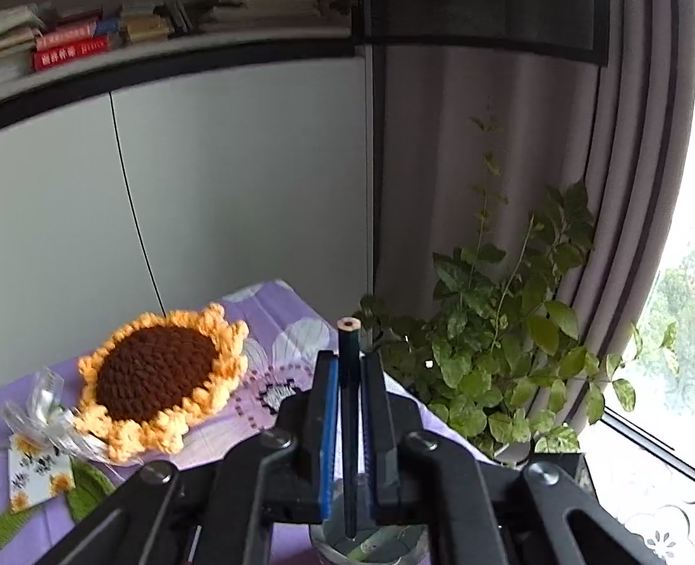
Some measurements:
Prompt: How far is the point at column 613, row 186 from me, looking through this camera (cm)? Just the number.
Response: 51.3

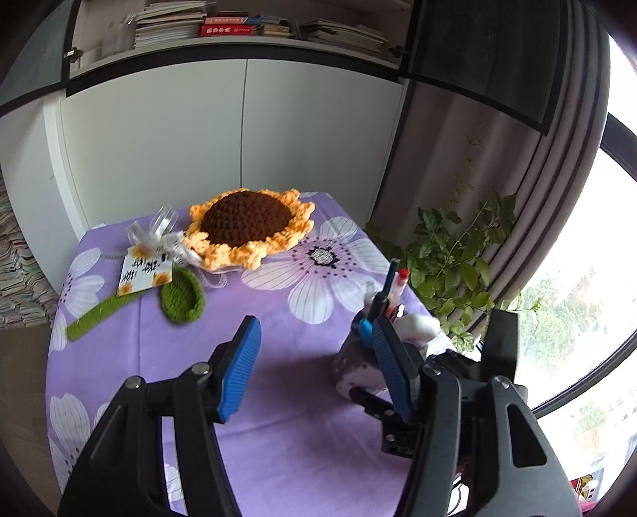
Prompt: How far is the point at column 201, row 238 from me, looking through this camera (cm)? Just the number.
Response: 31.4

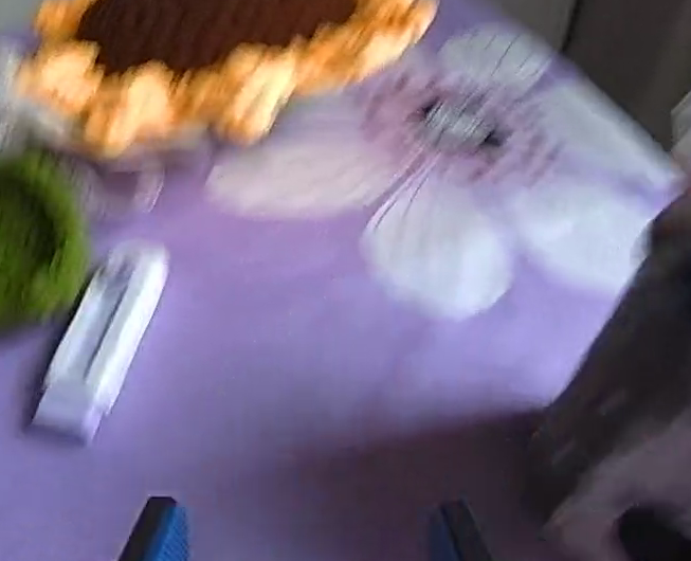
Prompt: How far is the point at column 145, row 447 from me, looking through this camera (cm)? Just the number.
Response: 19.8

